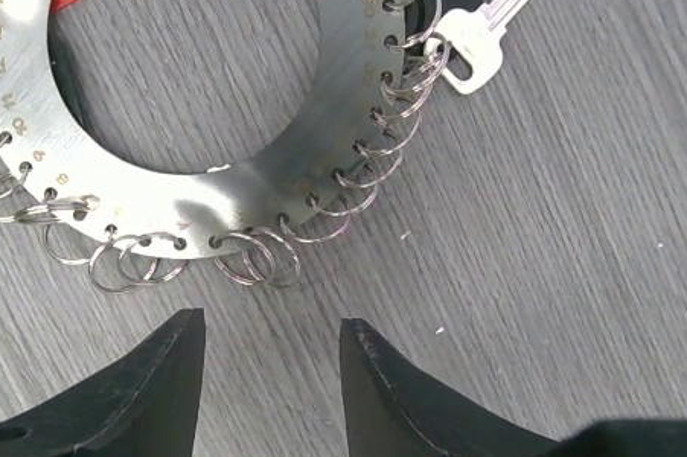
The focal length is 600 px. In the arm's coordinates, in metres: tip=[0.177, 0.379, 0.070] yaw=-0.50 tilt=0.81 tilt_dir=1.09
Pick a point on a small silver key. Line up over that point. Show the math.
Small silver key: pixel (476, 34)
Where the gripper would land: (274, 302)
Error right in the image ~ 0.064 m
Error up in the image ~ 0.086 m
Image right, in the arm's axes = (cos(yaw), sin(yaw)) = (cos(-0.50), sin(-0.50)) = (0.878, -0.479)
Image up, in the arm's axes = (-sin(yaw), cos(yaw)) = (0.479, 0.878)
Move = error right * image right + error up * image up = 0.064 * (0.878, -0.479) + 0.086 * (0.479, 0.878) = (0.097, 0.045) m
Goal = tip + move = (0.177, 0.379) + (0.097, 0.045) = (0.274, 0.424) m
Distance to move = sqrt(0.097**2 + 0.045**2) = 0.107 m
Already lined up (within 0.02 m)? 0.107 >= 0.02, so no
